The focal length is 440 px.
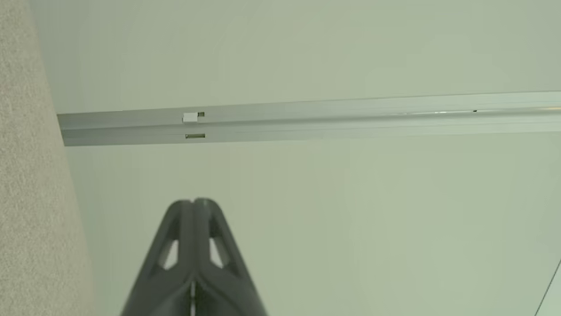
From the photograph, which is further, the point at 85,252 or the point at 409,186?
the point at 409,186

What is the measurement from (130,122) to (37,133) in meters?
0.390

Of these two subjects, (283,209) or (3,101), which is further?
(283,209)

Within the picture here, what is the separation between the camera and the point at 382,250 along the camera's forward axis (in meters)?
0.896

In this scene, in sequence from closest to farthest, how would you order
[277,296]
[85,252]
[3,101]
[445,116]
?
[3,101] < [85,252] < [445,116] < [277,296]

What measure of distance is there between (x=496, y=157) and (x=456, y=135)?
0.087 m

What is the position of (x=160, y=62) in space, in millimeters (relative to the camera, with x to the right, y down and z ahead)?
(-187, -154, 674)

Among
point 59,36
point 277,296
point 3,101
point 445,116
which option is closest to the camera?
point 3,101

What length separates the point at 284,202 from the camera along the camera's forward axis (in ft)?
2.719

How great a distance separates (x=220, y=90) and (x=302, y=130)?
0.504 feet

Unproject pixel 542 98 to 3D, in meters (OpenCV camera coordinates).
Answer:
(0.402, -0.091, 0.776)

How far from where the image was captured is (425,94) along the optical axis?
2.474 feet

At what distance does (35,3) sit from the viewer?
1.980 ft

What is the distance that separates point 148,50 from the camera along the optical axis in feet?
2.172

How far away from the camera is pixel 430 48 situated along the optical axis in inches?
28.24

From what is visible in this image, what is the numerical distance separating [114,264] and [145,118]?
0.340m

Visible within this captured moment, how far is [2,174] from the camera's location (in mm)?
258

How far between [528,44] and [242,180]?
18.78 inches

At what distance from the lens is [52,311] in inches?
13.01

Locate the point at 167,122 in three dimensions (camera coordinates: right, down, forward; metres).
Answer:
(-0.188, -0.064, 0.722)

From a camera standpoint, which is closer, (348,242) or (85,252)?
(85,252)

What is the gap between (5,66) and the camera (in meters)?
0.276

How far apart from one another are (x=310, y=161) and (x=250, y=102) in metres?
0.155
